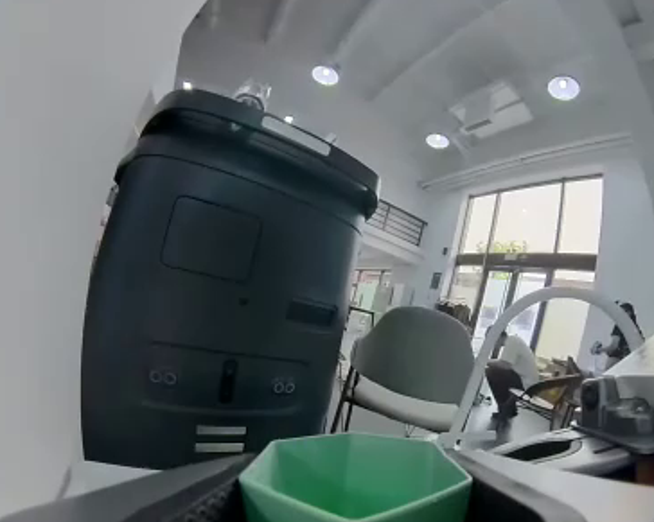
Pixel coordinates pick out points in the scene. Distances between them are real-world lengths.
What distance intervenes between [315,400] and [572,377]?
226.5cm

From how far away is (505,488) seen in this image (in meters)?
0.050

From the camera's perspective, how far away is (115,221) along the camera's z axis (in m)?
0.420

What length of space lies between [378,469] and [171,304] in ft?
1.433

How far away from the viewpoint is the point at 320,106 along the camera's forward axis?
568.4 centimetres

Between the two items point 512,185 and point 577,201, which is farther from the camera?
point 512,185

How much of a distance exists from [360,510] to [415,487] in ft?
0.090

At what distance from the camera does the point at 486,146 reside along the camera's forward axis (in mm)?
5311

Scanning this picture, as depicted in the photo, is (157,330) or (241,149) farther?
(241,149)

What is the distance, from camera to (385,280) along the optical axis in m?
6.914

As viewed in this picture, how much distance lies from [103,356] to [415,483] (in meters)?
0.510

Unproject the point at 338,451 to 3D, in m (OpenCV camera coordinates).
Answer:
(0.004, 0.081, 0.097)

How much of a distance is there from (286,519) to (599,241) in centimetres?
551.6

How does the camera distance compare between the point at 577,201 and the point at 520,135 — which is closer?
the point at 577,201

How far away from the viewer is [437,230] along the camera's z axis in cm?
664.0

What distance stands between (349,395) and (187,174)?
0.883 meters

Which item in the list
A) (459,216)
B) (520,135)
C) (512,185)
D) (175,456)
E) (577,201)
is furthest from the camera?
(459,216)

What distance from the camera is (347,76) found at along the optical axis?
521.4cm

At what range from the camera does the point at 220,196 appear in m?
0.467

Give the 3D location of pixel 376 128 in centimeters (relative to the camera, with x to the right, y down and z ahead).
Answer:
(108.5, -311.2, 614.6)

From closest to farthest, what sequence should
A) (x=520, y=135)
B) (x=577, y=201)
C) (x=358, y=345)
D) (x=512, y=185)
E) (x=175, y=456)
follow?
(x=175, y=456) → (x=358, y=345) → (x=577, y=201) → (x=520, y=135) → (x=512, y=185)

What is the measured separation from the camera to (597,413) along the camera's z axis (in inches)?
4.40

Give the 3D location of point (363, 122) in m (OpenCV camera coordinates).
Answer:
(0.779, -3.157, 6.014)
